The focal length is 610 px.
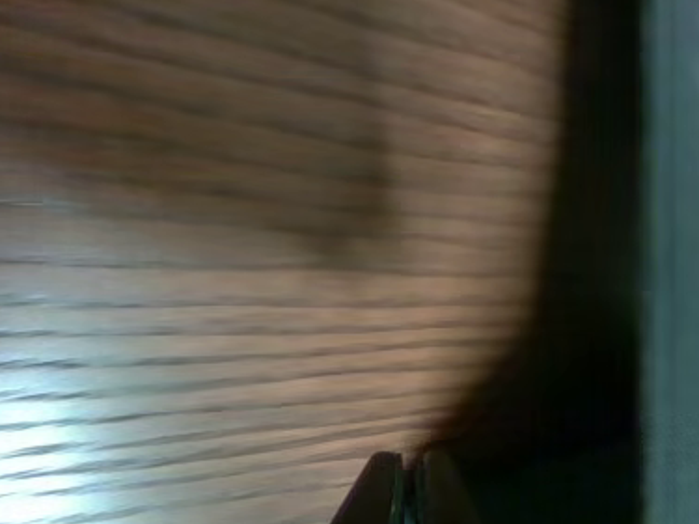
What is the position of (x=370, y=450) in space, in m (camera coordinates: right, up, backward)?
(0.005, -0.044, -0.143)

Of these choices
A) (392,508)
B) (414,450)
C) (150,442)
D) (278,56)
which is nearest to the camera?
(392,508)

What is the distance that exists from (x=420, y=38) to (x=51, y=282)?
0.069m

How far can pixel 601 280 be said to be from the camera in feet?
0.510

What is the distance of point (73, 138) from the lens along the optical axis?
0.085 meters

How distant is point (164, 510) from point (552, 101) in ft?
0.369

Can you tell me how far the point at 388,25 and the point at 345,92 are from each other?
0.013 m

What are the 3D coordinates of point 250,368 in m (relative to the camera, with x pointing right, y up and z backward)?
(-0.018, -0.020, -0.116)

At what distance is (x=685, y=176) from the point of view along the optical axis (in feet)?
0.325

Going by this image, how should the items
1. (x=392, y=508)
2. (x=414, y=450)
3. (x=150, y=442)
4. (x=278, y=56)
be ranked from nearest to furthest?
(x=392, y=508), (x=278, y=56), (x=150, y=442), (x=414, y=450)

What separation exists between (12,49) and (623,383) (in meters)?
0.176

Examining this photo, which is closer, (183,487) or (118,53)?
(118,53)

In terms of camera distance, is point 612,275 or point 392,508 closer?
point 392,508

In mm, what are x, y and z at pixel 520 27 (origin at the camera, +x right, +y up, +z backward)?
(32, 43, -109)

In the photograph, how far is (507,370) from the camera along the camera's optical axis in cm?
15.4

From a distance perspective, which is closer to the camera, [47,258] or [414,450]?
[47,258]

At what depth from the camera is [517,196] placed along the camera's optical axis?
0.418 ft

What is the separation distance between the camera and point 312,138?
10.0cm

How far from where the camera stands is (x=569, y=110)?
0.404ft

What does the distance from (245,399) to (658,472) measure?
7.4 cm

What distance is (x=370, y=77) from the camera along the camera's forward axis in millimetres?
100

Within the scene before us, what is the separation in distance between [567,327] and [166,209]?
0.109m

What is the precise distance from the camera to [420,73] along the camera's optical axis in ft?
0.341
